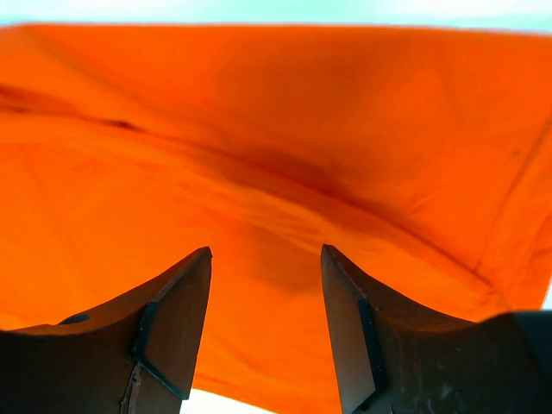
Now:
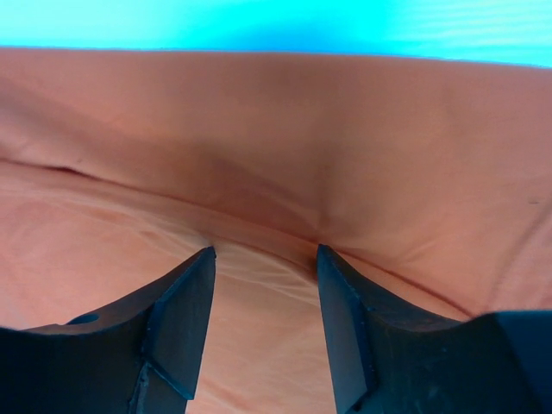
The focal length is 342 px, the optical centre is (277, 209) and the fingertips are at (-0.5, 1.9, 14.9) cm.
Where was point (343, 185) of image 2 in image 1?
[353, 139]
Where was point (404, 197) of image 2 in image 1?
[406, 150]
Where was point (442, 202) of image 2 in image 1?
[438, 155]
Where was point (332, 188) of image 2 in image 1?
[344, 141]
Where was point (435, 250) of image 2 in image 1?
[434, 203]
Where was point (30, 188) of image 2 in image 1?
[91, 143]
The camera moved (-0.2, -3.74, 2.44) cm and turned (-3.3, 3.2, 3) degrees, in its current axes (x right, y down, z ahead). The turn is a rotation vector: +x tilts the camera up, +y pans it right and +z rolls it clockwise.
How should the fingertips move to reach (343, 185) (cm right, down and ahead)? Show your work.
Match in image 1: (353, 139)
Lens distortion: small
With the camera's turn undone = (353, 139) rotated by (3.3, -3.2, -3) degrees = (330, 116)
Disparity in y = 116 − 185 = -69 px
Pixels from centre = 116 − 209 = -93 px
Depth = (focal length × move down − pixels from centre × move ahead) / disparity = (342 × (-3.74) − (-93) × 2.44) / (-69) = (-1279.08 − (-226.92)) / (-69) = -1052.16 / (-69) = 15.2 cm
Right of the camera = (x − centre x) × depth / focal length = (343 − 277) × 15.2 / 342 = 2.9 cm
Down from the camera = (y − centre y) × depth / focal length = (185 − 209) × 15.2 / 342 = -1.1 cm
Offset = (right, down, depth) − fingertips = (2.9, -1.1, 15.2) − (-0.5, 1.9, 14.9) = (3.4, -3.0, 0.3) cm
Between the fingers? no
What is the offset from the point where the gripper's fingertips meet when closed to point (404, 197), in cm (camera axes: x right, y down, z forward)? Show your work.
Match in image 1: (406, 150)
Lens distortion: small
With the camera's turn undone = (406, 150) rotated by (3.3, -3.2, -3) degrees = (382, 125)
Disparity in y = 125 − 197 = -72 px
Pixels from centre = 125 − 209 = -84 px
Depth = (focal length × move down − pixels from centre × move ahead) / disparity = (342 × (-3.74) − (-84) × 2.44) / (-72) = (-1279.08 − (-204.96)) / (-72) = -1074.12 / (-72) = 14.9 cm
Right of the camera = (x − centre x) × depth / focal length = (404 − 277) × 14.9 / 342 = 5.5 cm
Down from the camera = (y − centre y) × depth / focal length = (197 − 209) × 14.9 / 342 = -0.5 cm
Offset = (right, down, depth) − fingertips = (5.5, -0.5, 14.9) − (-0.5, 1.9, 14.9) = (6.0, -2.4, 0.0) cm
Between the fingers? no
